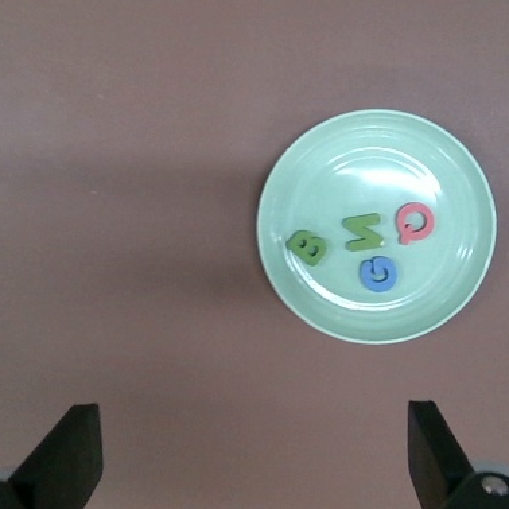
[request] Can I get the width of the green plate @ (x=376, y=225), in inches? Number only.
[reply] 7.8
